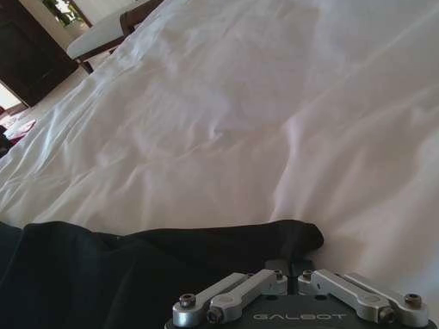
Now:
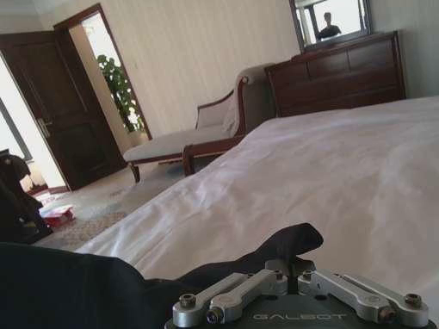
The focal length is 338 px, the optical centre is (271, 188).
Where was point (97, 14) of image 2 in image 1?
out of view
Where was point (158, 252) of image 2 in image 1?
[89, 115]
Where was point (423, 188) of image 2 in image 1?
out of view
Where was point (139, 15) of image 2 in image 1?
out of view
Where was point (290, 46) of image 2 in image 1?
out of view
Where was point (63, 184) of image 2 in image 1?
[18, 102]
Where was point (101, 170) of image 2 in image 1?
[52, 77]
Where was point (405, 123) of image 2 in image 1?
out of view
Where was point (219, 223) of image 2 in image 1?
[151, 70]
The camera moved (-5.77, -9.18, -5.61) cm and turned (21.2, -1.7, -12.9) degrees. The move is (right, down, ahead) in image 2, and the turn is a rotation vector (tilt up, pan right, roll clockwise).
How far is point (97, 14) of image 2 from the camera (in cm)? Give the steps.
Match in image 1: out of view, so can't triangulate
Depth by eye ≈ 413.0 cm
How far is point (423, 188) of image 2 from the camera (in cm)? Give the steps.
Match in image 1: out of view, so can't triangulate
Depth by eye ≈ 58.6 cm
